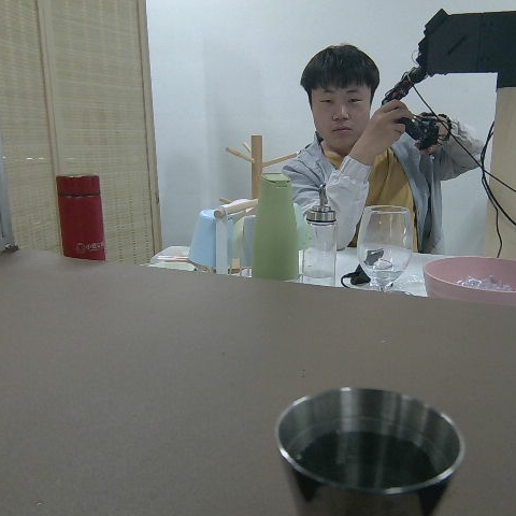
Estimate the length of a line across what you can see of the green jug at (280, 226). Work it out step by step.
True size ≈ 5.9 cm
Endpoints: (255, 226), (296, 226)
Size in pixels = 296 − 255 = 41 px
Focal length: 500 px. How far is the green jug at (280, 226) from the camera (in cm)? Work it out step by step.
Depth = focal length × true size / size in pixels = 500 × 5.9 / 41 = 72.0 cm
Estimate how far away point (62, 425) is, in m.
0.331
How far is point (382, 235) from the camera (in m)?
0.681
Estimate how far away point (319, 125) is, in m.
1.327
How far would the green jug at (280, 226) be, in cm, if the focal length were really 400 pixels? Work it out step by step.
Depth = focal length × true size / size in pixels = 400 × 5.9 / 41 = 57.6 cm
